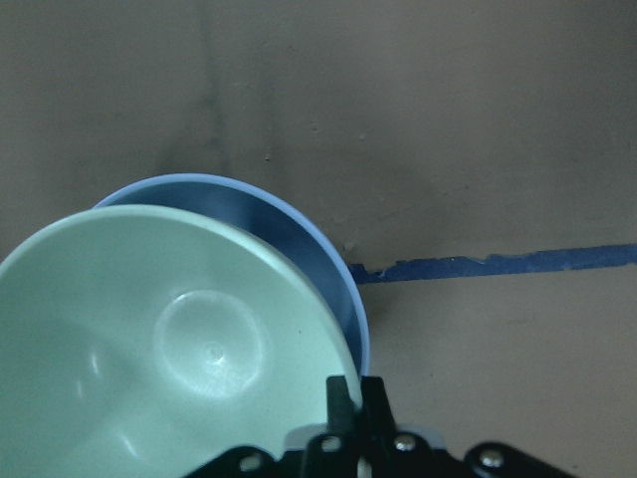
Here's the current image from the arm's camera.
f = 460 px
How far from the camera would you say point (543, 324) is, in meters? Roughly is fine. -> Point (543, 324) sits about 0.22m away.
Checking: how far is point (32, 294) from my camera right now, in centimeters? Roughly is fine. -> About 16cm from the camera.
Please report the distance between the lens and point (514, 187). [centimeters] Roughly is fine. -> Roughly 21cm from the viewpoint.
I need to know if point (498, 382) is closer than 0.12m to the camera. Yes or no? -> No
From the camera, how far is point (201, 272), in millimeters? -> 183mm, roughly.
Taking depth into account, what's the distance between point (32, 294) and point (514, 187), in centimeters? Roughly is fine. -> Roughly 20cm.
